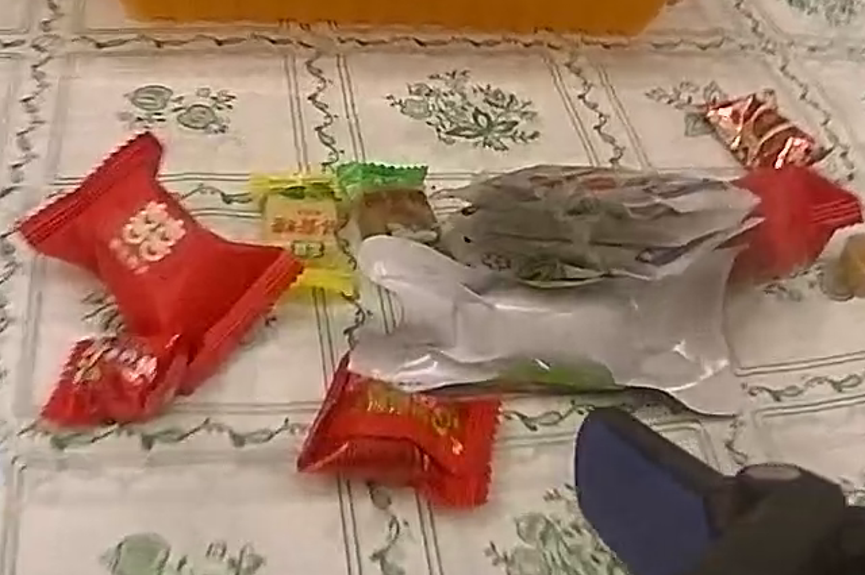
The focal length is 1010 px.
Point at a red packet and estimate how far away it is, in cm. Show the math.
Pixel: (377, 431)
Endpoints: (317, 415), (490, 456)
Span in pixels = √((490 - 317)² + (456 - 415)²) = 178 px
Actual span ≈ 4.5 cm
Depth = focal length × actual span / span in pixels = 1010 × 4.5 / 178 = 25.5 cm
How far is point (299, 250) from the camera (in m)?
0.29
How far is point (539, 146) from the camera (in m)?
0.35
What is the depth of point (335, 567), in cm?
22.7
